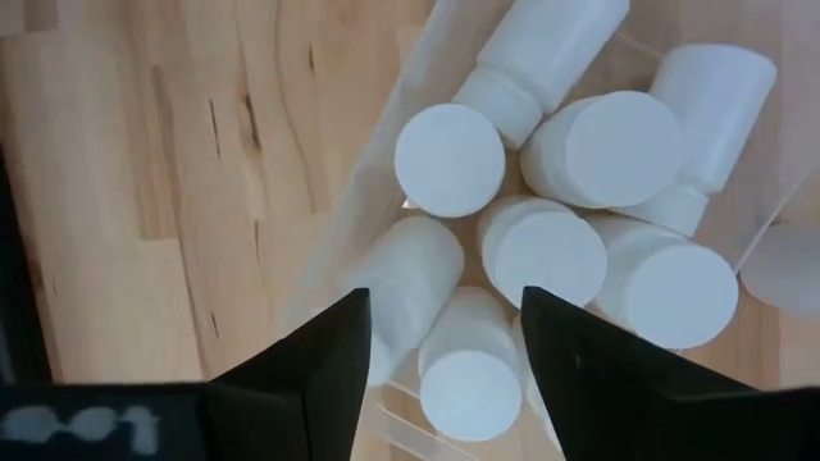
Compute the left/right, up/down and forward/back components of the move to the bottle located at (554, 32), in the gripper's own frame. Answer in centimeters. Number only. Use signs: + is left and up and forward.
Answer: [-4.3, 7.4, 7.6]
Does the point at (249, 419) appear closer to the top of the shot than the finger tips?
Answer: no
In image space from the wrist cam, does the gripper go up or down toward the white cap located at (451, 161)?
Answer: up
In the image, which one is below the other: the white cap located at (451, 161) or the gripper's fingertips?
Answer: the gripper's fingertips
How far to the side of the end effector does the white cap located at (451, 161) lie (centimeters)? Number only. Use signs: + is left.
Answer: -0.2
